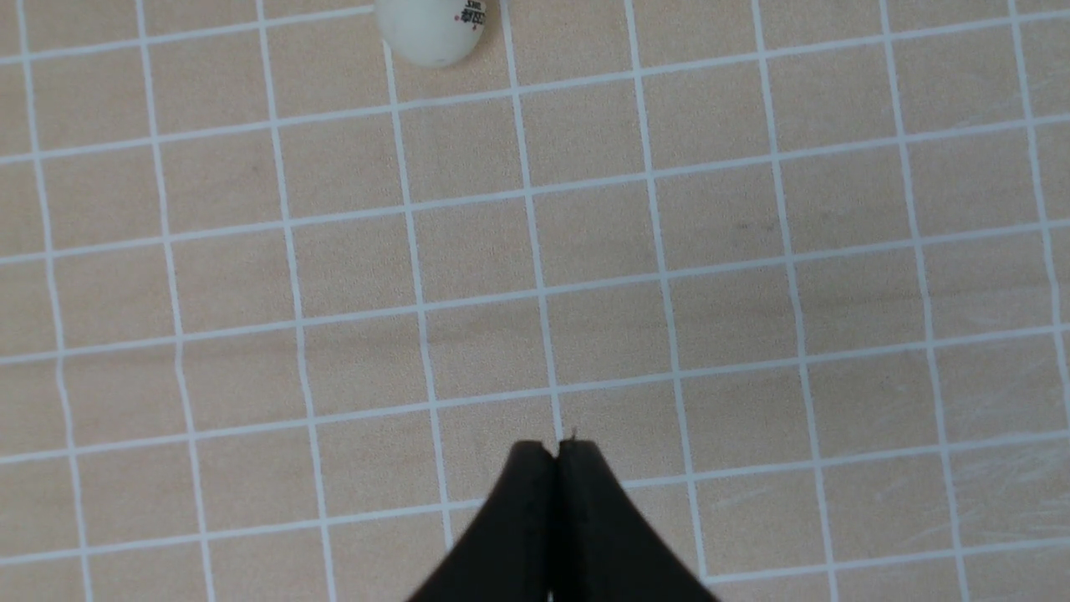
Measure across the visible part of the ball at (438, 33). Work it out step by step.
True size ≈ 3.6 cm
Edge pixels: (381, 33), (481, 33)
Size in pixels = 481 - 381 = 100 px
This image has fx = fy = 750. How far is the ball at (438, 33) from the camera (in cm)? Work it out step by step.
Distance from the camera = focal length · true size / size in pixels = 750 · 3.6 / 100 = 27.0 cm
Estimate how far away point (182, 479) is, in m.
0.296
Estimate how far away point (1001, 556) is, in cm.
28.5
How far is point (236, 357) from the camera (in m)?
0.296
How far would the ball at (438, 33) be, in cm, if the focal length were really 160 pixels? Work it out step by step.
Distance from the camera = focal length · true size / size in pixels = 160 · 3.6 / 100 = 5.8 cm
